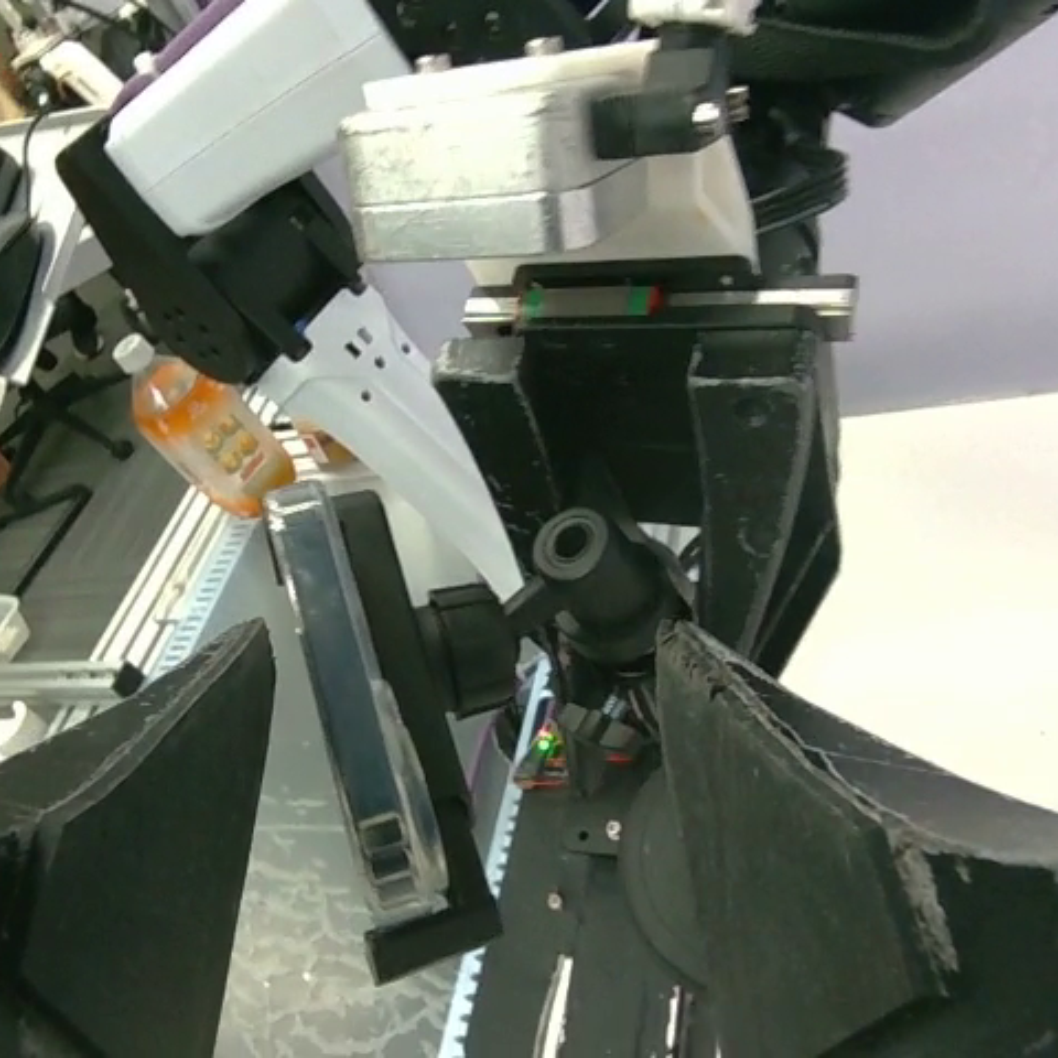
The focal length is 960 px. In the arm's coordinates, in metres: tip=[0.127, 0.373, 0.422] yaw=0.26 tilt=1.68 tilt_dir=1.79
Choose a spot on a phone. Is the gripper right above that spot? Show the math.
Phone: at (342, 662)
Going straight down, the gripper lands: below the picture
Error right in the picture: about -0.020 m
Error up in the picture: about 0.000 m
Picture right, in the arm's axes = (cos(yaw), sin(yaw)) = (cos(0.26), sin(0.26)) = (0.966, 0.257)
Picture up, in the arm's axes = (-sin(yaw), cos(yaw)) = (-0.257, 0.966)
Move = error right * picture right + error up * picture up = -0.020 * (0.966, 0.257) + 0.000 * (-0.257, 0.966) = (-0.019, -0.005) m
Goal = tip + move = (0.127, 0.373) + (-0.019, -0.005) = (0.108, 0.368) m
Distance to move = sqrt((-0.019)^2 + (-0.005)^2) = 0.01965 m
Lined up (within 0.02 m)? 0.01965 < 0.02, so yes
